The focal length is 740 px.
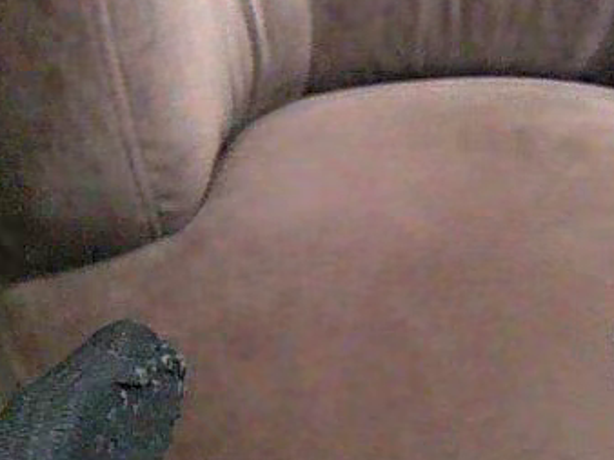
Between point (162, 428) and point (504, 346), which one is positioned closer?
point (162, 428)

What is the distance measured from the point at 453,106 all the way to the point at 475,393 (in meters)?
0.34

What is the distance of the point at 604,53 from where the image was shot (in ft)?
2.51

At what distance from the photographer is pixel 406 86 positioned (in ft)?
2.26

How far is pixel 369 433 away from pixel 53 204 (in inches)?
8.24

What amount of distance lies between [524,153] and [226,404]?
314 millimetres

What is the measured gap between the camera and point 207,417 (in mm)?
365

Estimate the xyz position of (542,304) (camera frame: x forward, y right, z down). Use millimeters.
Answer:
(407, 131, 42)

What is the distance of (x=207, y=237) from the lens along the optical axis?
1.540 ft

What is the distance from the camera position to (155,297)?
426mm

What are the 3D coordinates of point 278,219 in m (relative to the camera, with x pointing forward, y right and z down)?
(0.483, -0.018, -0.006)

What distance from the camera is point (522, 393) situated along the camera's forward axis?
0.36 m

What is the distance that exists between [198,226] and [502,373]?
0.21 m

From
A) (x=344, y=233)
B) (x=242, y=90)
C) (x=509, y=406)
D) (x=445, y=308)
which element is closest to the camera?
(x=509, y=406)

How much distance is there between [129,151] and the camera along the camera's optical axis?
417 mm

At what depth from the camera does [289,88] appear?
65.3 cm

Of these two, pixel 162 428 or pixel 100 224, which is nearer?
pixel 162 428

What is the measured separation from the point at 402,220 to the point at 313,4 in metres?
0.25

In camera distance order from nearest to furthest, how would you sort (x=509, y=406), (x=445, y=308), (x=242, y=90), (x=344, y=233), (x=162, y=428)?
(x=162, y=428), (x=509, y=406), (x=445, y=308), (x=344, y=233), (x=242, y=90)

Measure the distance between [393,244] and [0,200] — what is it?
0.725 feet

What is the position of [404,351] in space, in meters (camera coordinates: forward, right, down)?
(0.381, 0.050, 0.064)

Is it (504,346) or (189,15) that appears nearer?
(504,346)

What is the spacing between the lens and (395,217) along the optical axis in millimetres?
477
